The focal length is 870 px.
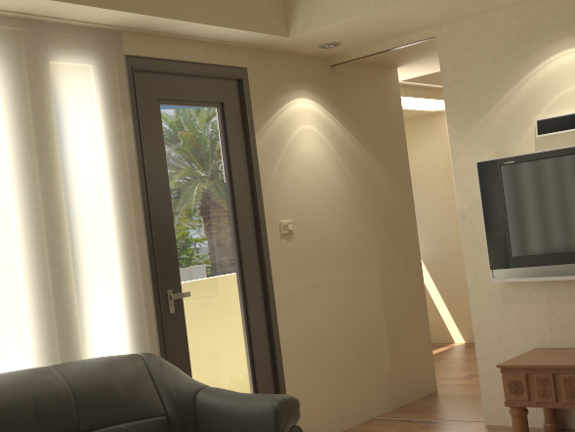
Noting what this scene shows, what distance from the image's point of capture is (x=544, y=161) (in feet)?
16.8

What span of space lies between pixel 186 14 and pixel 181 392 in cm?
204

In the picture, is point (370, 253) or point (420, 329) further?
point (420, 329)

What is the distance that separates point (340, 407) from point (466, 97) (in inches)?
88.2

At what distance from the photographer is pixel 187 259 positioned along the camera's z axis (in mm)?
5058

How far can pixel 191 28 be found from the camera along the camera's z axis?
16.2 feet

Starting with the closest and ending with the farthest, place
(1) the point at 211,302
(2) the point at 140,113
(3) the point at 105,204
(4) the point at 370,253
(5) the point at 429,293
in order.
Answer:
1. (3) the point at 105,204
2. (2) the point at 140,113
3. (1) the point at 211,302
4. (4) the point at 370,253
5. (5) the point at 429,293

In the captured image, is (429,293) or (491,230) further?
(429,293)

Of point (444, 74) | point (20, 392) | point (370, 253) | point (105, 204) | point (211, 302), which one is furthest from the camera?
point (370, 253)

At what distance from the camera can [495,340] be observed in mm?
5506

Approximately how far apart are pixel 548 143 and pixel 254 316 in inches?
81.9

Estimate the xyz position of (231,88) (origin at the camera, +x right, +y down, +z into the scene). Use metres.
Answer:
(-0.35, -0.80, 5.46)

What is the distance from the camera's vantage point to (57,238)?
4.30 m

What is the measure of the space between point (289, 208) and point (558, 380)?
6.63ft

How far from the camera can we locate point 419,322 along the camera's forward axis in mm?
6793

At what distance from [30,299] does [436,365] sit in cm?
485

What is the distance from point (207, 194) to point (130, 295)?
90cm

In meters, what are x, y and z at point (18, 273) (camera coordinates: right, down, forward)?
(-1.28, 0.27, 4.11)

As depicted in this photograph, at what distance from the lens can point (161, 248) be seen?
16.0 feet

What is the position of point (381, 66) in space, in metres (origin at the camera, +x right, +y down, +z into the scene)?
(0.73, -1.17, 6.77)

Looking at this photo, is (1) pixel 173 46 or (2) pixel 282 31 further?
(2) pixel 282 31

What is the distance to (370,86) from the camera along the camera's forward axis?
21.7ft

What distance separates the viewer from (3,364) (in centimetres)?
401
